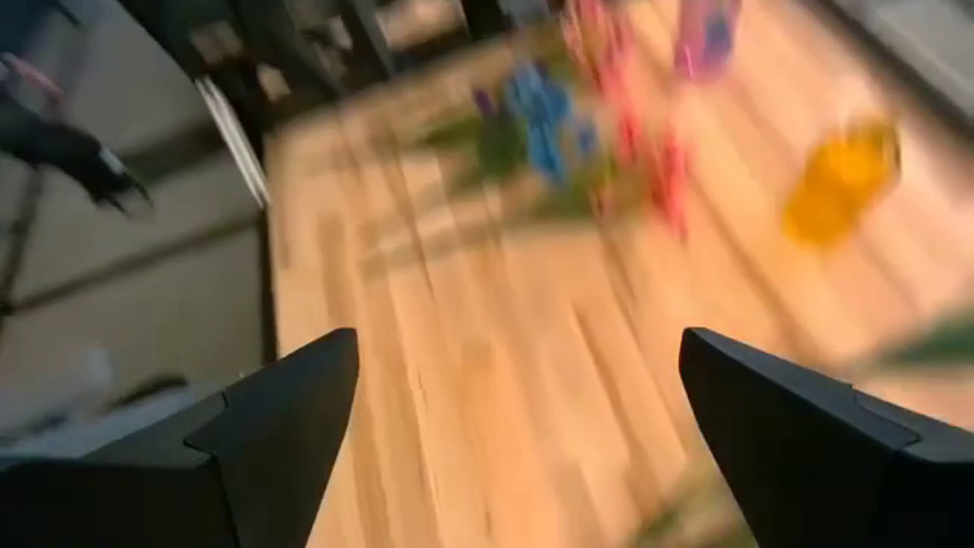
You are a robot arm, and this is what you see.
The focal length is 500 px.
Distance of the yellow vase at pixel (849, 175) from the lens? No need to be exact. roughly 39 cm
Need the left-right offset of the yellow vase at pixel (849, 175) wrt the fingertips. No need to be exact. 28 cm to the right
